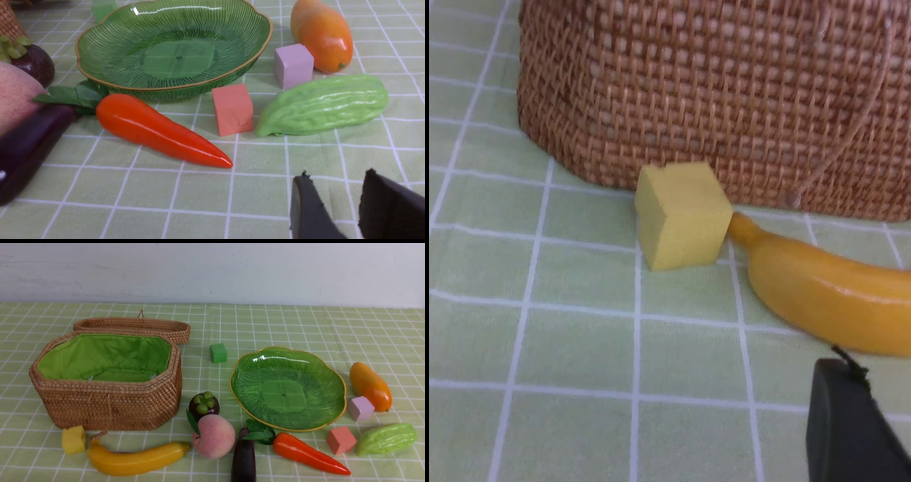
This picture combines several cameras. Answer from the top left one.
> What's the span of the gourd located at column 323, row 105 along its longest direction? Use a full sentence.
The estimated length of the gourd located at column 323, row 105 is 0.121 m.
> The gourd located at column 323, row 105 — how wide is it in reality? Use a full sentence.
The width across the gourd located at column 323, row 105 works out to 0.048 m.
